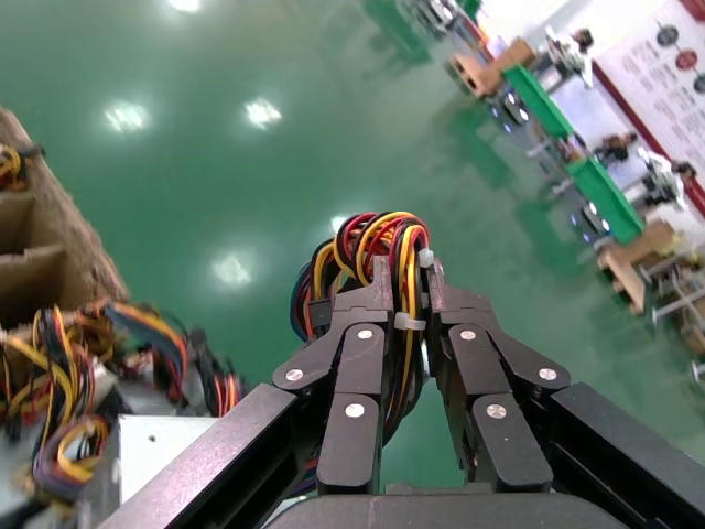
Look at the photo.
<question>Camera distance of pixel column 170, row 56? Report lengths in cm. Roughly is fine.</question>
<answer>Roughly 121 cm.</answer>
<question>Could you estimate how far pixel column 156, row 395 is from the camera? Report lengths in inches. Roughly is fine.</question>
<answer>About 19 in.</answer>
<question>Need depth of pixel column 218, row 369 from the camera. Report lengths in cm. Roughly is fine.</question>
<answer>I'd say 54 cm.</answer>
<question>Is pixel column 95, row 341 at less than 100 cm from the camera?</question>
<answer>yep</answer>
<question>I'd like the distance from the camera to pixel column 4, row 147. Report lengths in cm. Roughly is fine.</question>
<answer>It's roughly 53 cm from the lens.</answer>
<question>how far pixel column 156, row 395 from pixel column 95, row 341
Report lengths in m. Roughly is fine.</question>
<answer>They're about 0.08 m apart.</answer>
